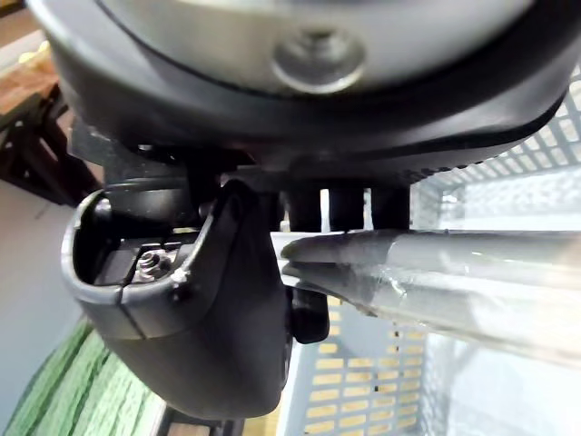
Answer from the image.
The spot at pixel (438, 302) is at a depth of 2.6 in.
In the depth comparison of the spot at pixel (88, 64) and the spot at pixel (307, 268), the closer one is the spot at pixel (88, 64).
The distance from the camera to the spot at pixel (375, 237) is 3.2 in.
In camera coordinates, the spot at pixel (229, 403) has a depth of 2.7 in.
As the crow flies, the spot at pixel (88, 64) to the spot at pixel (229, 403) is 3.1 in.
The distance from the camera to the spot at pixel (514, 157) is 10.1 in.
